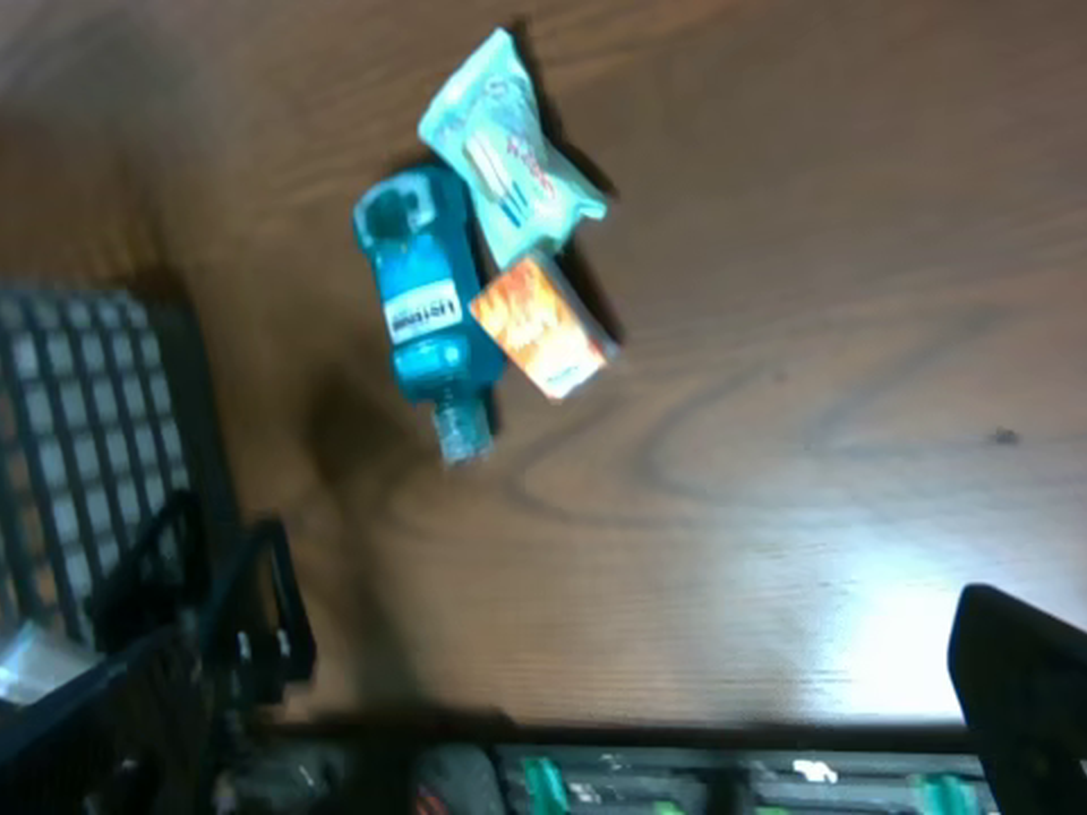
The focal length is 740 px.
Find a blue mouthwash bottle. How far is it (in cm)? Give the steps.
Location: (413, 213)
Endpoints: (403, 172), (465, 460)
Apparent size = √((465 − 403)² + (460 − 172)²) = 295 px
Actual size ≈ 17.4 cm
Distance from the camera = focal length × actual size / apparent size = 740 × 17.4 / 295 = 43.6 cm
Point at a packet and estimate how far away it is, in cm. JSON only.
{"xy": [533, 195], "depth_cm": 39.0}
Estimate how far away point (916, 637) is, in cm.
36.5
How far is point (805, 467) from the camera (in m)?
0.38
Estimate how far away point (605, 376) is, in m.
0.43
